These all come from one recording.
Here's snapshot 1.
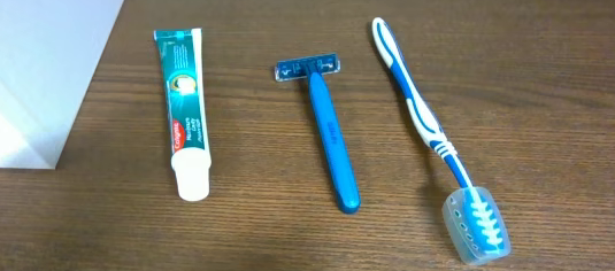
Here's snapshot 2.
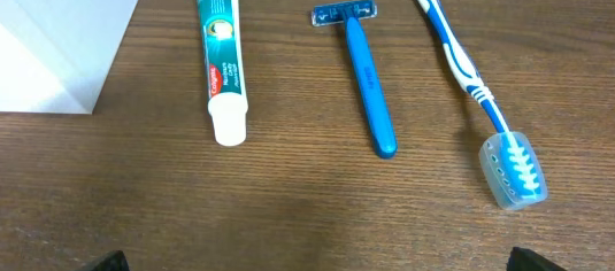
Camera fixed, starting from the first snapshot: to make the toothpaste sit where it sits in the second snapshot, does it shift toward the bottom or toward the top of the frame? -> Toward the top
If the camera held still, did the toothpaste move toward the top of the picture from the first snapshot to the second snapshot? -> Yes
